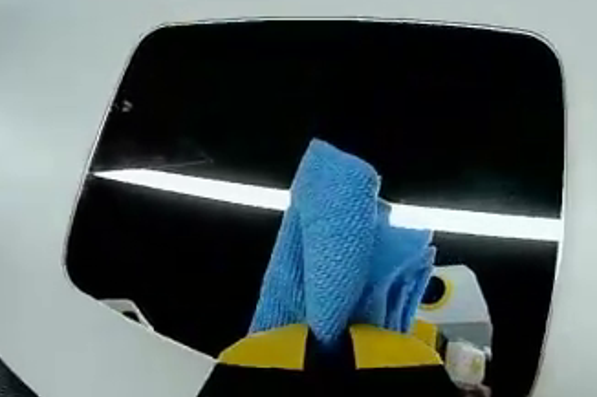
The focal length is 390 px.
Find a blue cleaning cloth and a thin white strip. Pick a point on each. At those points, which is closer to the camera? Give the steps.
Blue cleaning cloth: at (345, 268), depth ≈ 10.0 cm
Thin white strip: at (209, 189), depth ≈ 16.4 cm
Compare the depths: 10.0 < 16.4
Closer to the camera: blue cleaning cloth
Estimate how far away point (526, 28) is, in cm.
15.1
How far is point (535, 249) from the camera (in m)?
0.115
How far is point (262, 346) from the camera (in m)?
0.091
